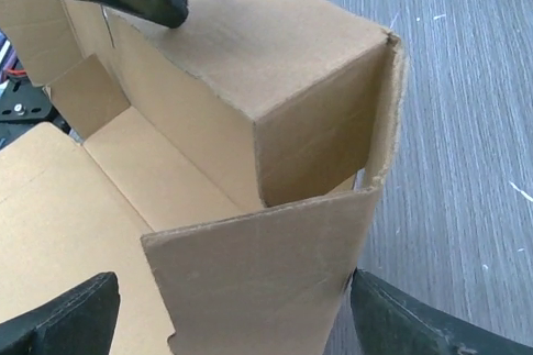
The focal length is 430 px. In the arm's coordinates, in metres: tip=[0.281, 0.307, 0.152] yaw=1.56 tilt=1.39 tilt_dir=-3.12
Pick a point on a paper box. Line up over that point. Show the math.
Paper box: at (248, 272)
Spot straight below the gripper: (230, 278)
Error right in the image ≈ 0.009 m
Error up in the image ≈ -0.006 m
Image right, in the arm's axes = (cos(yaw), sin(yaw)) = (cos(1.56), sin(1.56)) = (0.011, 1.000)
Image up, in the arm's axes = (-sin(yaw), cos(yaw)) = (-1.000, 0.011)
Move = error right × image right + error up × image up = 0.009 × (0.011, 1.000) + (-0.006) × (-1.000, 0.011) = (0.006, 0.009) m
Target = tip + move = (0.281, 0.307) + (0.006, 0.009) = (0.287, 0.316) m
Length of the move = √(0.006² + 0.009²) = 0.011 m
Lined up before moving (within 0.02 m)? 0.011 < 0.02, so yes
